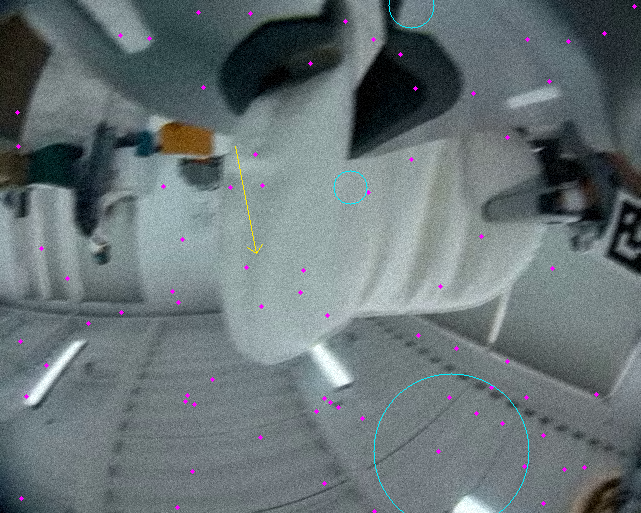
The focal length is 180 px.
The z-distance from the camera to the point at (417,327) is 2.7 m.
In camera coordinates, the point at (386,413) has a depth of 1.5 m.
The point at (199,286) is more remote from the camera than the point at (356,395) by 1.1 m.
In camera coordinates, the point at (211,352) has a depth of 2.2 m.
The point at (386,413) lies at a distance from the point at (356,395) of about 0.4 m.
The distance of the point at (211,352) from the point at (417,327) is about 3.1 m.
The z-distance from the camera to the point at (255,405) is 1.6 m.
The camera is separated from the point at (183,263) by 2.7 m.
